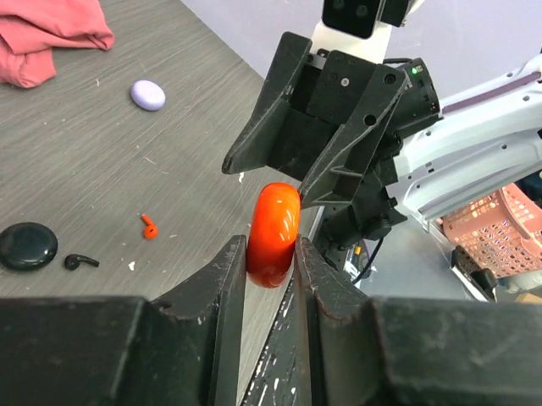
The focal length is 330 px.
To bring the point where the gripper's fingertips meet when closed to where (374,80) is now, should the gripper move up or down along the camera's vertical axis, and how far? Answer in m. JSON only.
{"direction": "up", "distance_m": 0.099}

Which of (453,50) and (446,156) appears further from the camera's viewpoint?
(453,50)

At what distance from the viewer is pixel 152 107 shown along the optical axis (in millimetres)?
488

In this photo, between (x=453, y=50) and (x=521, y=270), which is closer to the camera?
(x=453, y=50)

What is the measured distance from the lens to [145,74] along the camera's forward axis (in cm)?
52.5

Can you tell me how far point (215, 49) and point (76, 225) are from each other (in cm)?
47.1

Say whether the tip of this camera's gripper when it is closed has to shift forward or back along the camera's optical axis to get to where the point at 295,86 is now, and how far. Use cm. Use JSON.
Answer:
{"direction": "forward", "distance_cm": 10.3}

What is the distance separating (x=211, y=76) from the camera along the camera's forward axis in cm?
62.1

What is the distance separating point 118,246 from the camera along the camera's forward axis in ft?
1.228

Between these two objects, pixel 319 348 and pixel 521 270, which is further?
pixel 521 270

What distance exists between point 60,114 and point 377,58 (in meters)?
0.377

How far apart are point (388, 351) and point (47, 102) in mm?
489

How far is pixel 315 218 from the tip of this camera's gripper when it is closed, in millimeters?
460

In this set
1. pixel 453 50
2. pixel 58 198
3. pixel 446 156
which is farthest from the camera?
pixel 453 50

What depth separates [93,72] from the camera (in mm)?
469

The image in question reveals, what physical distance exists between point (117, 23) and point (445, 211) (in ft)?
2.521

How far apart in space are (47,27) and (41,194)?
0.239 m

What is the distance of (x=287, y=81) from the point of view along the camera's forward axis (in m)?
0.229

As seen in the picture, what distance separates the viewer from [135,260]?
1.240 ft

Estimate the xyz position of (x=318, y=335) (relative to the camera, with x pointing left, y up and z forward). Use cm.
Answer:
(-1.0, -2.7, 6.9)

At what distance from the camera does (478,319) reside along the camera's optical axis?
0.034 m

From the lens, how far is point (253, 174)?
1.848 ft

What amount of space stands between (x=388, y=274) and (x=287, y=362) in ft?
1.023

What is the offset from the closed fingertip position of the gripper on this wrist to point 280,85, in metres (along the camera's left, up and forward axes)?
(-0.009, 0.099, 0.079)

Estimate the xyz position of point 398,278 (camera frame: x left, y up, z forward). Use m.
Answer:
(-0.255, -0.149, 0.664)

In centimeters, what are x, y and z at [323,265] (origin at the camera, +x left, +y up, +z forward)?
(-1.7, -1.9, 10.6)

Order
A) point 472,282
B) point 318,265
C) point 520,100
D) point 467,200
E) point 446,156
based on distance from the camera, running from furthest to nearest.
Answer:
point 472,282 > point 467,200 > point 446,156 > point 520,100 > point 318,265
